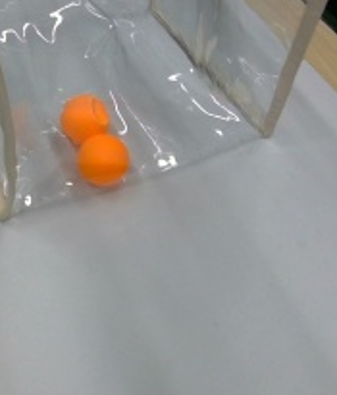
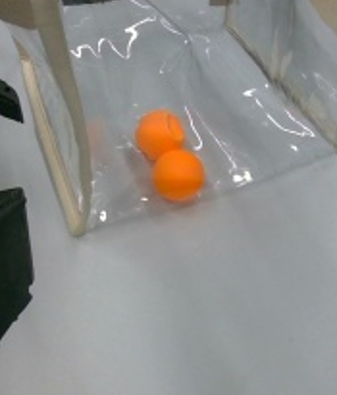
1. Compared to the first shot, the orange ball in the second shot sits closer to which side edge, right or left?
right
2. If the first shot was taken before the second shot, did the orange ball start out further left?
yes
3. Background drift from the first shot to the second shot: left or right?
right
